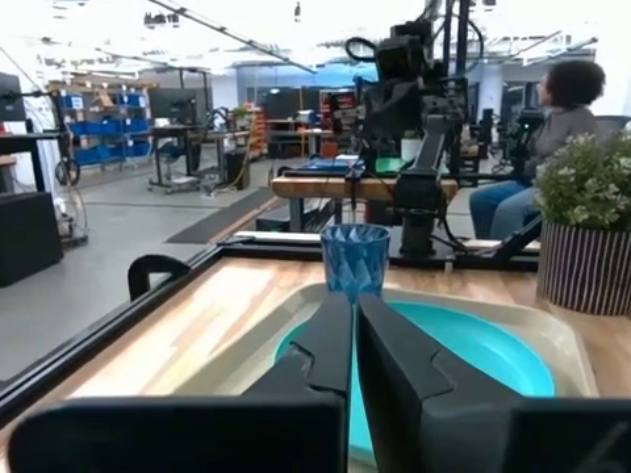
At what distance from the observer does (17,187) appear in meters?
3.38

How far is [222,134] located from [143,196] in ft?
4.12

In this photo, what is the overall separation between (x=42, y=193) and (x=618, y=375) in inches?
130.54

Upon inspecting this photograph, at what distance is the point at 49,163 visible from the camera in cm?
365.5

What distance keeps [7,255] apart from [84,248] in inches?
28.49

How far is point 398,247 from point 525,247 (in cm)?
22.1

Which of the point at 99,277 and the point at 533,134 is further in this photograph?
the point at 99,277

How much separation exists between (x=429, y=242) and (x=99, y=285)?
2465 mm

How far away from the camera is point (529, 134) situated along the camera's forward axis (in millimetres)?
1505

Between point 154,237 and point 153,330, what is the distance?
327.1 cm

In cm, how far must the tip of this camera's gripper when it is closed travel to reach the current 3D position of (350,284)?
42.1

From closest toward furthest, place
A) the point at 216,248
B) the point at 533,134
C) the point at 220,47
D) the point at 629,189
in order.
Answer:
1. the point at 629,189
2. the point at 216,248
3. the point at 533,134
4. the point at 220,47

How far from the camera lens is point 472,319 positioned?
46.7 centimetres

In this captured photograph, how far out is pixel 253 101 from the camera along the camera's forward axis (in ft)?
16.12

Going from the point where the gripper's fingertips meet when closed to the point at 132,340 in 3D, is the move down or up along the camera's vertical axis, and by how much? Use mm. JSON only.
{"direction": "down", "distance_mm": 105}

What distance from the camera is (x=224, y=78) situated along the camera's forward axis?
489.3cm

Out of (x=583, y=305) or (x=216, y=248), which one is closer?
(x=583, y=305)

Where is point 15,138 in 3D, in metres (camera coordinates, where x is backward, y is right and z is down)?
(-3.219, -2.257, -0.736)

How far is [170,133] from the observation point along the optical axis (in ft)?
16.14

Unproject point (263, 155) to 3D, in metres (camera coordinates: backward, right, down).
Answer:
(-5.118, -0.617, -0.965)

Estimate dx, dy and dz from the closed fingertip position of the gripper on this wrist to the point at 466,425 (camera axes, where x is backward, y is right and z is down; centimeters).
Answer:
(6.2, 0.5, 0.1)

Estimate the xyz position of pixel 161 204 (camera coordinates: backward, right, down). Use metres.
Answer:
(-4.804, -1.729, -0.360)

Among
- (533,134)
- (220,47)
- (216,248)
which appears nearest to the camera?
(216,248)

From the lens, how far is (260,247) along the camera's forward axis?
794mm

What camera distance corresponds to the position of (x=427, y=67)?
0.57 meters

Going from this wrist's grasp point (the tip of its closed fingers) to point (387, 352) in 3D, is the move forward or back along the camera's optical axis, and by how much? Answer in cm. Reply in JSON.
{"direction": "back", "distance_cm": 3.6}
